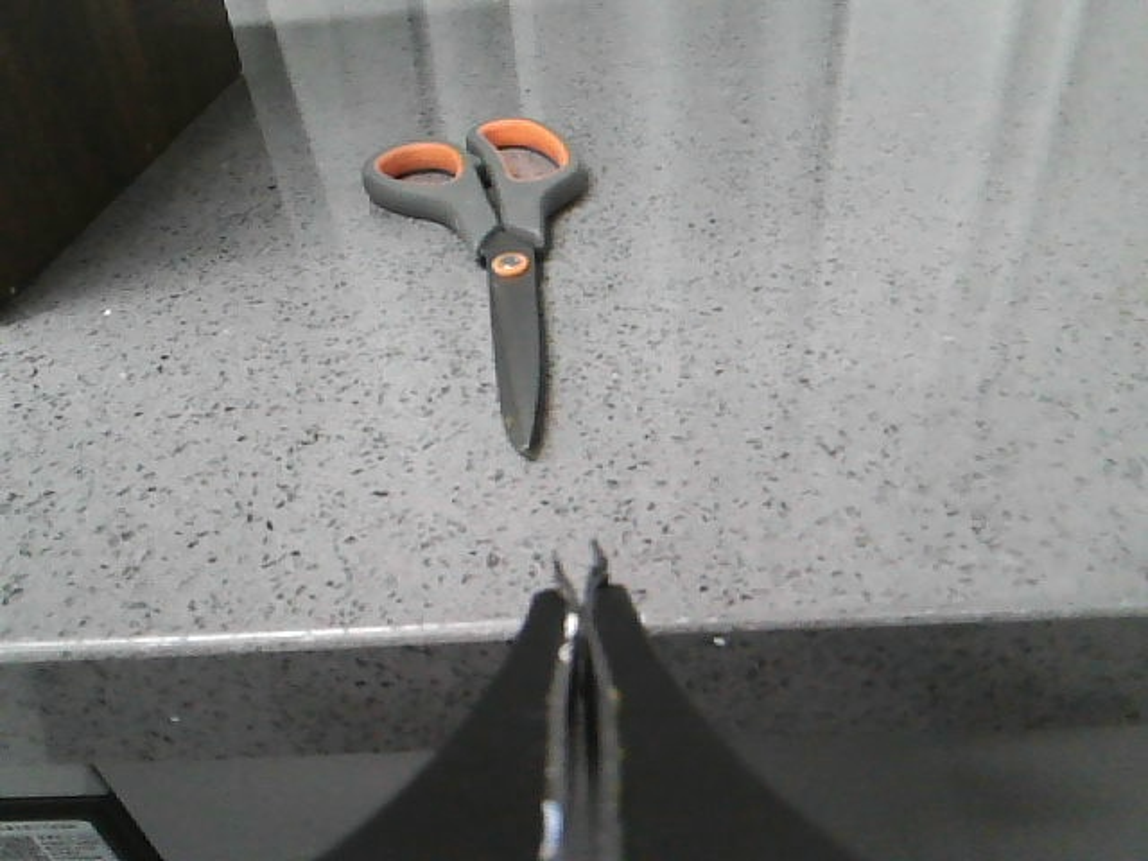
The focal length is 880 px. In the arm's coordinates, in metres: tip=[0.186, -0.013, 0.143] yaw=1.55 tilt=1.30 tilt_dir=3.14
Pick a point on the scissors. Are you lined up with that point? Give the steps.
Scissors: at (485, 192)
Where the gripper would land if it went straight down: (605, 805)
Gap right in the picture ≈ -0.031 m
Gap up in the picture ≈ 0.213 m
Picture right, in the arm's axes = (cos(yaw), sin(yaw)) = (cos(1.55), sin(1.55)) = (0.021, 1.000)
Picture up, in the arm's axes = (-sin(yaw), cos(yaw)) = (-1.000, 0.021)
Move = gap right × picture right + gap up × picture up = -0.031 × (0.021, 1.000) + 0.213 × (-1.000, 0.021) = (-0.214, -0.027) m
New position = tip + move = (0.186, -0.013) + (-0.214, -0.027) = (-0.028, -0.040) m
Length of the move = √((-0.214)² + (-0.027)²) = 0.216 m
Lined up (within 0.02 m)? 0.216 ≥ 0.02, so no
